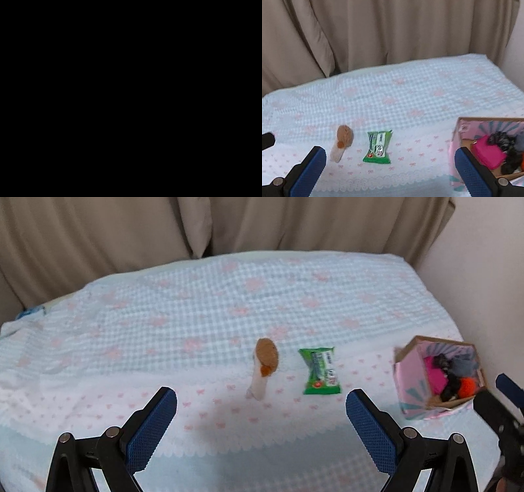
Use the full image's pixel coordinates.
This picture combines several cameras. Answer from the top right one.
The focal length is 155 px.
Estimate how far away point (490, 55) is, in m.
0.813
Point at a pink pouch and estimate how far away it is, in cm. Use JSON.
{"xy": [487, 155], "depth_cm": 33.4}
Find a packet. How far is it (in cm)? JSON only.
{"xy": [378, 147], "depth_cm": 40.6}
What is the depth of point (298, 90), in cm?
69.9
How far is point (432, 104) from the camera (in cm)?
54.0
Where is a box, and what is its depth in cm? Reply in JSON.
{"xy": [502, 121], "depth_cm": 34.4}
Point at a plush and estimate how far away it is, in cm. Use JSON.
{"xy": [342, 141], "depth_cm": 44.1}
